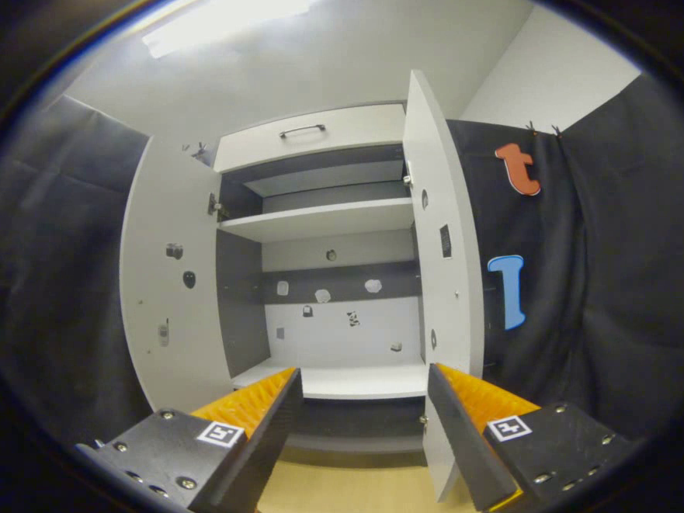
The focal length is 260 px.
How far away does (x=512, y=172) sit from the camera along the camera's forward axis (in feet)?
2.719

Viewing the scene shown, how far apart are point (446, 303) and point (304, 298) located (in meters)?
0.576

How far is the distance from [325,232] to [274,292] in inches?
11.47

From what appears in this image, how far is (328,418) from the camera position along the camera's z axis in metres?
0.690

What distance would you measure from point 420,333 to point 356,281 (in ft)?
0.918

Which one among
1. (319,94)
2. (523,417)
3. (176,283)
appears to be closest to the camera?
(523,417)

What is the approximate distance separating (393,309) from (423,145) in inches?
22.64

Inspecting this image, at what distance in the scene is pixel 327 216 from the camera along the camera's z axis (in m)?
0.586

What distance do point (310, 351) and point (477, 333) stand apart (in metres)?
0.679

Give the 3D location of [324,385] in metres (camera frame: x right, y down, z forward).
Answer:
(-0.051, 0.381, 0.572)

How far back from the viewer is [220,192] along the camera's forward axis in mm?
587

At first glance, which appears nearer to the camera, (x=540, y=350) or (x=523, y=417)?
(x=523, y=417)

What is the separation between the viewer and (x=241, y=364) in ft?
1.976

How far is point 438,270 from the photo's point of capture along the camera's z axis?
331 millimetres

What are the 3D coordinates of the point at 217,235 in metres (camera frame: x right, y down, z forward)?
(-0.318, -0.063, 0.581)

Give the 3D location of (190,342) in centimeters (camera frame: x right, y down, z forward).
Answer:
(-31.6, 19.5, 41.7)

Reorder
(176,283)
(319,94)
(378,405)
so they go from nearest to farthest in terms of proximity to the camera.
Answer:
(176,283)
(378,405)
(319,94)

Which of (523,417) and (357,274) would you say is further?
(357,274)

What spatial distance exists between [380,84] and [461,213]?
90.05 inches

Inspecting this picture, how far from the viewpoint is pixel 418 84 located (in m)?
0.264

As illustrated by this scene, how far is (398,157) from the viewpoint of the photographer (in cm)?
59.2

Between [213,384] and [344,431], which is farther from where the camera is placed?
[344,431]

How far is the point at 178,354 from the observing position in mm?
373
